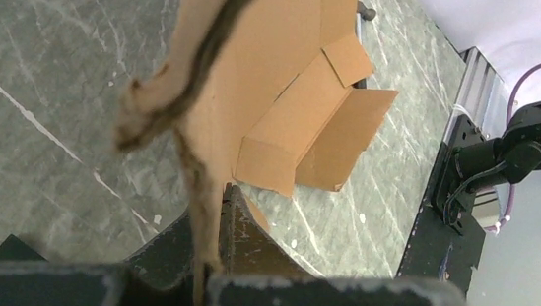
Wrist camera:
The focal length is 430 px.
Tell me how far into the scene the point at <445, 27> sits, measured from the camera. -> roughly 78.9 cm
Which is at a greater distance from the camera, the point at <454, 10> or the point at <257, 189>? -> the point at <454, 10>
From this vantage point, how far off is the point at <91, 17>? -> roughly 36.1 cm
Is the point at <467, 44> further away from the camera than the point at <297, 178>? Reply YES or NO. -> YES
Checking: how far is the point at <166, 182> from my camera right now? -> roughly 35.9 cm
